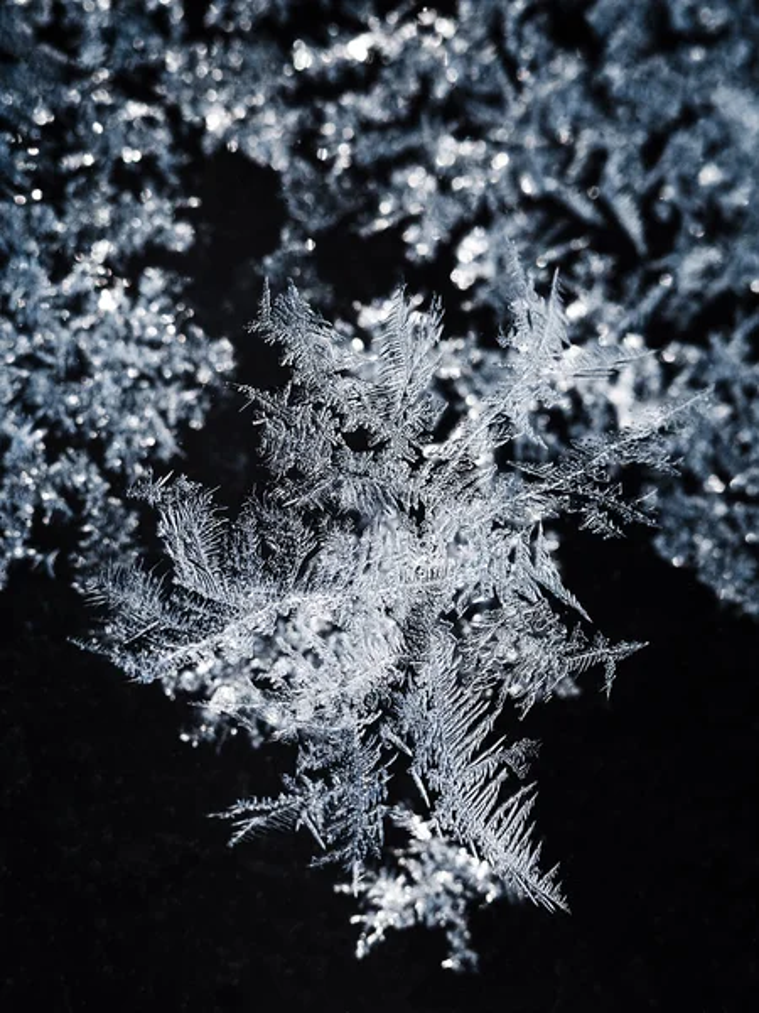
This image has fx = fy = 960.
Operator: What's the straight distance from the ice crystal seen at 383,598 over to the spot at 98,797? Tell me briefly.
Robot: My estimate is 0.6in.
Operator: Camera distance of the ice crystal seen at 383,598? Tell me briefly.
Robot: Maybe 1.1in.
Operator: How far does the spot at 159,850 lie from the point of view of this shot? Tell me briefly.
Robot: Around 1.5in.
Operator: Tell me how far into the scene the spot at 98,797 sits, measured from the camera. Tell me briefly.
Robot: Somewhere near 1.5in.
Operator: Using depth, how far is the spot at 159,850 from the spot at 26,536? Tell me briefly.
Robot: My estimate is 0.5in.
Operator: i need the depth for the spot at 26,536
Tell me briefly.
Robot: The depth is 1.4in.
